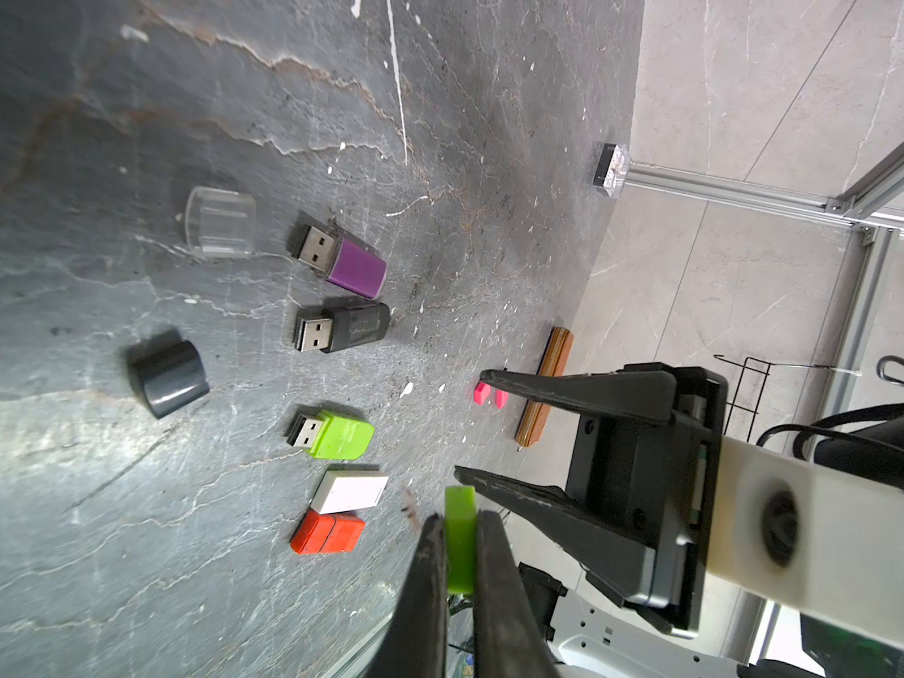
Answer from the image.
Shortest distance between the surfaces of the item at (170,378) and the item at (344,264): 0.041 metres
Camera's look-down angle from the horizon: 23°
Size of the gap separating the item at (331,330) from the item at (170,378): 0.035 metres
